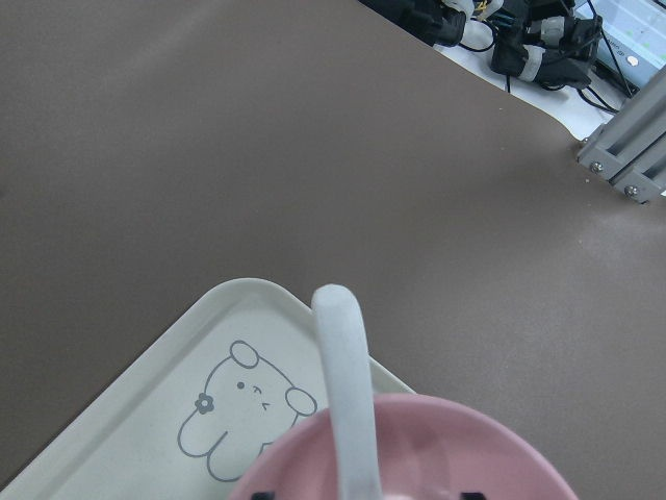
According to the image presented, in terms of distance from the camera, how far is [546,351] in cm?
31.6

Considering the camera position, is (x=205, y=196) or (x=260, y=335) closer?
(x=260, y=335)

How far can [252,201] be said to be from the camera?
0.325 meters

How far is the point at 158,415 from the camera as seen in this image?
0.817 ft

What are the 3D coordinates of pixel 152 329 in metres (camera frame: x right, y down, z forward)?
(-0.101, 0.043, 0.271)

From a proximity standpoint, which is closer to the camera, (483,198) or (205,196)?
(205,196)

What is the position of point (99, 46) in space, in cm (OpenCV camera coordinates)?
(-17.5, -15.4, 36.1)

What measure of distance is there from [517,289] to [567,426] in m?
0.092

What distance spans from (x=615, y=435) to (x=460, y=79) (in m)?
0.303

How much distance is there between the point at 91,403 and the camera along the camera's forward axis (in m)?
0.247

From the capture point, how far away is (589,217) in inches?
15.02

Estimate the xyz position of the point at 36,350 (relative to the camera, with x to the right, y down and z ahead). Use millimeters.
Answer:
(-156, 51, 253)

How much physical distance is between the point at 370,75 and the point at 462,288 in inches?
7.83

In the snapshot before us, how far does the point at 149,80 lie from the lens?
355 millimetres

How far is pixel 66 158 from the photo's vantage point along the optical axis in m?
0.311

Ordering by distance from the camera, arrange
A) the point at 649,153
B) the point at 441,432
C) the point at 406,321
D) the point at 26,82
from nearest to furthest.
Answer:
the point at 441,432, the point at 406,321, the point at 26,82, the point at 649,153

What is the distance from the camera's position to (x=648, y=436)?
0.302 metres

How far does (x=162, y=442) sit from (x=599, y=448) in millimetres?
253

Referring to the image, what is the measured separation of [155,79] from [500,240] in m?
0.279

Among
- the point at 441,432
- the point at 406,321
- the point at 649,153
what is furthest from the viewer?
the point at 649,153

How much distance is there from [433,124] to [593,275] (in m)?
0.168

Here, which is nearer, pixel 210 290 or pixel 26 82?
pixel 210 290

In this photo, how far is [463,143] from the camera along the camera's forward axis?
1.285 feet
